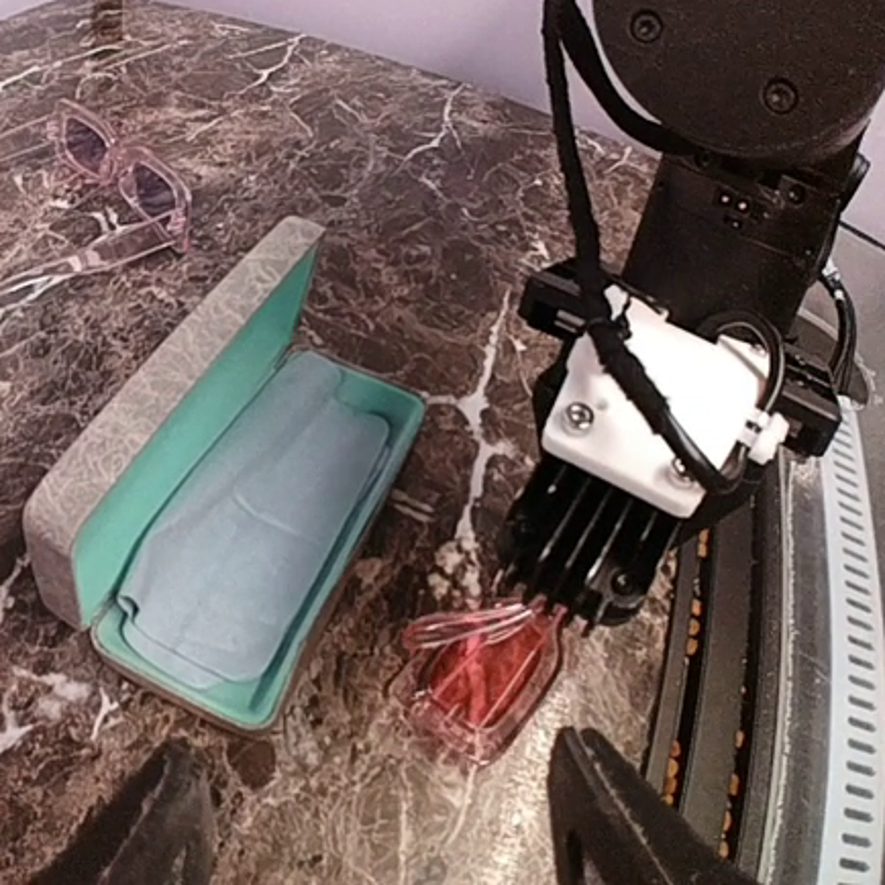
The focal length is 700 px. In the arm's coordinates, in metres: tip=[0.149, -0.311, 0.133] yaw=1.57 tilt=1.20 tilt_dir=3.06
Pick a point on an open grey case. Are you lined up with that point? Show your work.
Open grey case: at (180, 417)
Spot straight below the gripper: (299, 861)
Gap right in the image ≈ -0.047 m
Gap up in the image ≈ 0.113 m
Image right, in the arm's axes = (cos(yaw), sin(yaw)) = (cos(1.57), sin(1.57)) = (0.001, 1.000)
Image up, in the arm's axes = (-sin(yaw), cos(yaw)) = (-1.000, 0.001)
Move = gap right * image right + gap up * image up = -0.047 * (0.001, 1.000) + 0.113 * (-1.000, 0.001) = (-0.113, -0.047) m
Target = tip + move = (0.149, -0.311) + (-0.113, -0.047) = (0.036, -0.358) m
Length of the move = sqrt((-0.113)^2 + (-0.047)^2) = 0.122 m
Lined up (within 0.02 m)? 0.122 >= 0.02, so no
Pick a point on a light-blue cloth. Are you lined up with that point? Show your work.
Light-blue cloth: at (253, 518)
Spot straight below the gripper: (299, 861)
Gap right in the image ≈ -0.022 m
Gap up in the image ≈ 0.122 m
Image right, in the arm's axes = (cos(yaw), sin(yaw)) = (cos(1.57), sin(1.57)) = (0.001, 1.000)
Image up, in the arm's axes = (-sin(yaw), cos(yaw)) = (-1.000, 0.001)
Move = gap right * image right + gap up * image up = -0.022 * (0.001, 1.000) + 0.122 * (-1.000, 0.001) = (-0.122, -0.022) m
Target = tip + move = (0.149, -0.311) + (-0.122, -0.022) = (0.027, -0.333) m
Length of the move = sqrt((-0.122)^2 + (-0.022)^2) = 0.124 m
Lined up (within 0.02 m)? 0.124 >= 0.02, so no
